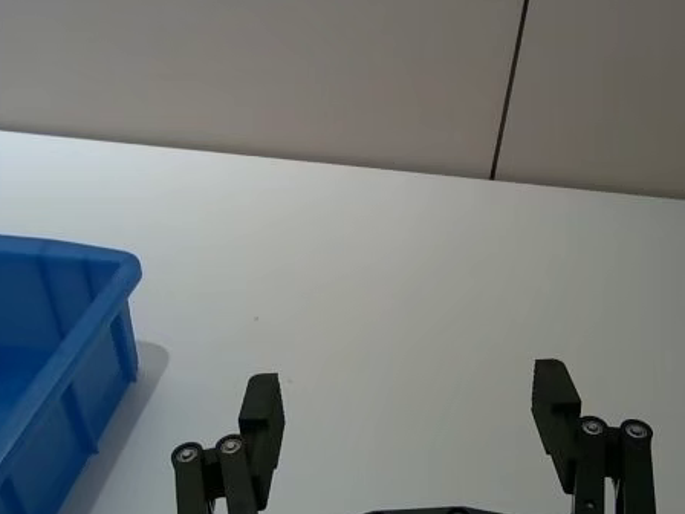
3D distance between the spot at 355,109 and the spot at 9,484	39 cm
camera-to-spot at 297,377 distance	36 cm
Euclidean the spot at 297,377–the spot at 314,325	4 cm
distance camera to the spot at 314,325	39 cm
